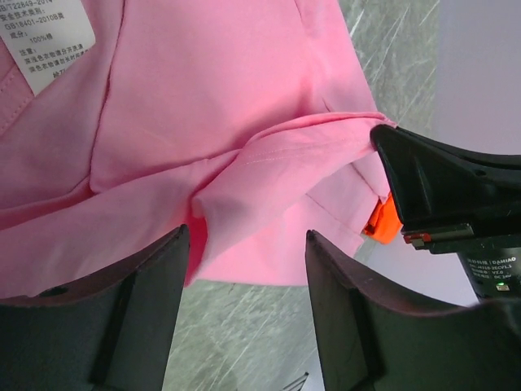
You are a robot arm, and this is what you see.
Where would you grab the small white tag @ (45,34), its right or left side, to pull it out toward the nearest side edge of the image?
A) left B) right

A) left

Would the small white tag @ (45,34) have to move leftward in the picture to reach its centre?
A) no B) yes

A) no

